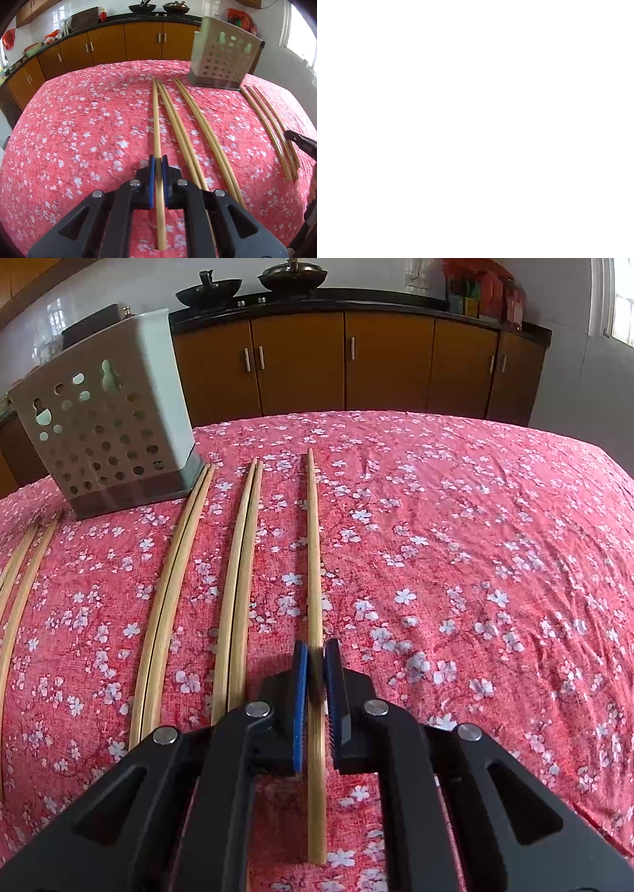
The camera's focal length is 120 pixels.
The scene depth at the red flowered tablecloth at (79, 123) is 6.3 inches.
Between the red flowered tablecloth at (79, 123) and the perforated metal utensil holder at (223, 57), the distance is 10.9 inches.
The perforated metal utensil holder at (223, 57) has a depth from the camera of 6.9 inches.
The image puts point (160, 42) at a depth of 41.3 inches.
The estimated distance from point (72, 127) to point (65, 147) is 1.4 inches.
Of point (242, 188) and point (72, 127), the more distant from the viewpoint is point (72, 127).
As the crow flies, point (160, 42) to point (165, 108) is 48.5 inches.
